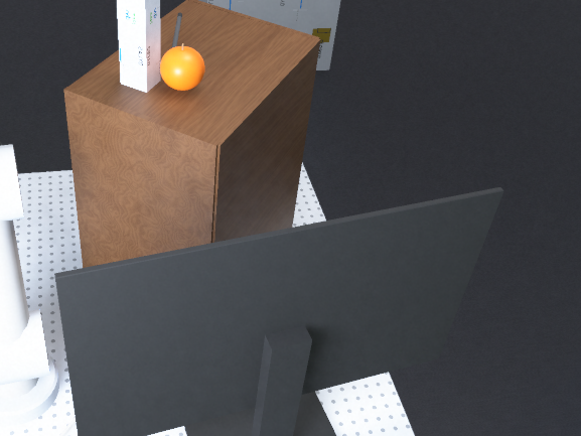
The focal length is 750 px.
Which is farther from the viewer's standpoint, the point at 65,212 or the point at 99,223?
the point at 65,212

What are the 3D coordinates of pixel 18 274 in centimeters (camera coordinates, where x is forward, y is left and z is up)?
(104.1, 38.3, -8.0)

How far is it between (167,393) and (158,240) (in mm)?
270

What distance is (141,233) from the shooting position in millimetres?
1158

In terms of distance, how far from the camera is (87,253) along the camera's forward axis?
1.253 meters

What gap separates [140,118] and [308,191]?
0.657m

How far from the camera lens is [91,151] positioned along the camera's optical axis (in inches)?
43.15

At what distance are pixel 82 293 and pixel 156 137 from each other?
11.96 inches

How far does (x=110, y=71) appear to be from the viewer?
3.573 ft

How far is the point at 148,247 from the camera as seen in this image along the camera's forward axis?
117.1 centimetres

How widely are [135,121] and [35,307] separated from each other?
0.467m

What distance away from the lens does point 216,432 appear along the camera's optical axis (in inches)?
45.32

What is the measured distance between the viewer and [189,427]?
1.152m

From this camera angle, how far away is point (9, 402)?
1.117 meters

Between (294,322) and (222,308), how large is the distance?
0.384 ft

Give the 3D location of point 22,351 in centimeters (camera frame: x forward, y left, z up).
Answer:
(106.4, 38.5, -19.3)

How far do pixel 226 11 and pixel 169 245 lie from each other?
1.360ft

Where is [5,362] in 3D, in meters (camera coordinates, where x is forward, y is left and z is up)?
(1.057, 0.408, -0.208)

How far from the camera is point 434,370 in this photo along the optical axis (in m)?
2.400
